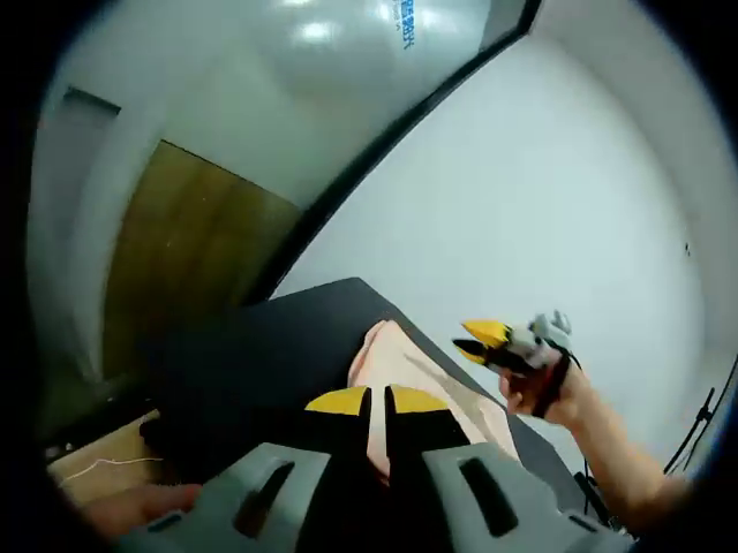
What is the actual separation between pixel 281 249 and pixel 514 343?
2.358 ft

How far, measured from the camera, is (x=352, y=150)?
2.149 feet

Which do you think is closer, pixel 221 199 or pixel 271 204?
pixel 221 199

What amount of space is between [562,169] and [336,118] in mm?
834

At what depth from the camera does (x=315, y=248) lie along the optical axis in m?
0.775

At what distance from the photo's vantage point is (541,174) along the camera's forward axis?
67.7 cm

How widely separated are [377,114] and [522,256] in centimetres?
63.5

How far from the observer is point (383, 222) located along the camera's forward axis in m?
0.749

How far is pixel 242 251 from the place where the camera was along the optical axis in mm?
621

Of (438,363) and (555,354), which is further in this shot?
(438,363)

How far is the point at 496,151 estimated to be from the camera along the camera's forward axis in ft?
2.269

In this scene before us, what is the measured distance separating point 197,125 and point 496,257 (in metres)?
0.830

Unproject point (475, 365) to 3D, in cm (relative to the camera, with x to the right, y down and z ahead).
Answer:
(34.4, 30.1, 73.9)

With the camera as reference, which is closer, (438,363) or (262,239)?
(438,363)

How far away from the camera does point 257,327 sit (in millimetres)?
211

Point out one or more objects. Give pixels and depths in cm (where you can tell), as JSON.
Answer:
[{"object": "wooden door panel", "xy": [185, 254], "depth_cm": 42.8}, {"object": "dark table", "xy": [264, 357], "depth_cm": 18.5}, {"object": "peach towel", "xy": [398, 361], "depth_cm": 36.2}, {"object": "white wall", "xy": [555, 197], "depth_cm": 67.7}, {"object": "thin stand", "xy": [702, 414]}]

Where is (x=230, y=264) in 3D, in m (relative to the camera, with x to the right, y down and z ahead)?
(-0.412, -0.036, 0.613)

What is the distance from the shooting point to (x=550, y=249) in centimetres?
69.1
